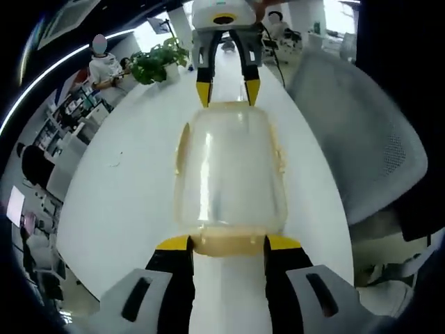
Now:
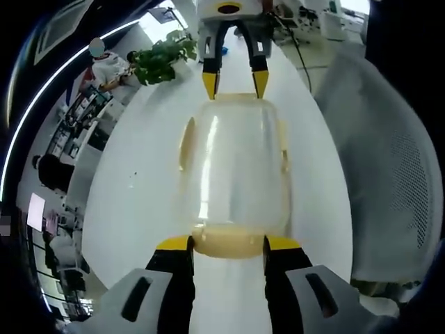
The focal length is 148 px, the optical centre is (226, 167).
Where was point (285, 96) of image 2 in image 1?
[260, 89]
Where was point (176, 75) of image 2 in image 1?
[168, 77]
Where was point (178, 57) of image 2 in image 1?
[171, 62]
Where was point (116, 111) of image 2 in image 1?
[101, 117]
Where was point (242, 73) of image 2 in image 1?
[226, 76]
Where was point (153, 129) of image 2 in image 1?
[142, 119]
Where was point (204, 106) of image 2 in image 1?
moved
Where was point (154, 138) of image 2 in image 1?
[142, 125]
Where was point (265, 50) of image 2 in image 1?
moved
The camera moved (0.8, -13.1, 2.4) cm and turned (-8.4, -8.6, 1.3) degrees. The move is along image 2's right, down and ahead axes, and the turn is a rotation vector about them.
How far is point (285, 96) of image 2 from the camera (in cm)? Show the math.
Same point in image 1: (260, 89)
Lens distortion: too large to triangulate
Depth by eye ~ 35.4 cm
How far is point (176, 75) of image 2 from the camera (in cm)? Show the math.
Same point in image 1: (168, 77)
Lens distortion: too large to triangulate
Depth by eye ~ 63.1 cm
